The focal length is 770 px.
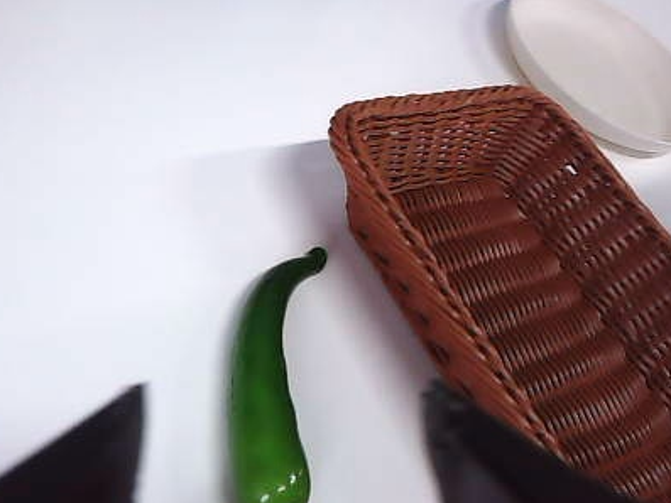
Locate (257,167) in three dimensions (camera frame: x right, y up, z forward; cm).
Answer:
(-4.6, 5.0, 45.5)

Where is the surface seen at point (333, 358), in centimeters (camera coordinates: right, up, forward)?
(-0.1, -5.5, 39.3)

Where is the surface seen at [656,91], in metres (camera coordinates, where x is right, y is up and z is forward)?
(0.293, 0.146, 0.726)

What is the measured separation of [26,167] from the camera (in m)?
0.38

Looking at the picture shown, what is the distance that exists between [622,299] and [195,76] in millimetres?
292

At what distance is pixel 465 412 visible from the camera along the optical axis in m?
0.12

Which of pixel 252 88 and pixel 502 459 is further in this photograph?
pixel 252 88

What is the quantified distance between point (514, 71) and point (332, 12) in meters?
0.17

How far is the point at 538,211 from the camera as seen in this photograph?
19.69 inches

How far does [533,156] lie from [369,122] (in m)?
0.14

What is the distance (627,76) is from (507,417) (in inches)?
19.31

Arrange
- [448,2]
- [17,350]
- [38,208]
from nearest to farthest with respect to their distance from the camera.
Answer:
[17,350]
[38,208]
[448,2]

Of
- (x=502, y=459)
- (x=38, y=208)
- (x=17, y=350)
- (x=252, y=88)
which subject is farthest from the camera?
(x=252, y=88)

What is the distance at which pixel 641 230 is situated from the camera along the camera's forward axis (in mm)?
459

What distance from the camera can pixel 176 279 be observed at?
38.3cm

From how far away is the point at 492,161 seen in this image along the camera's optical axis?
1.664 ft

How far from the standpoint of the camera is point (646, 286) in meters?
0.46

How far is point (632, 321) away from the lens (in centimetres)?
46.1

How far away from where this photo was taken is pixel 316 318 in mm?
404

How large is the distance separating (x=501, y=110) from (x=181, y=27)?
0.21 meters

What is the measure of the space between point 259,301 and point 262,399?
0.06 m

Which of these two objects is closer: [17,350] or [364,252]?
[17,350]

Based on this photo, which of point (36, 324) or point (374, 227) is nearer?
point (36, 324)
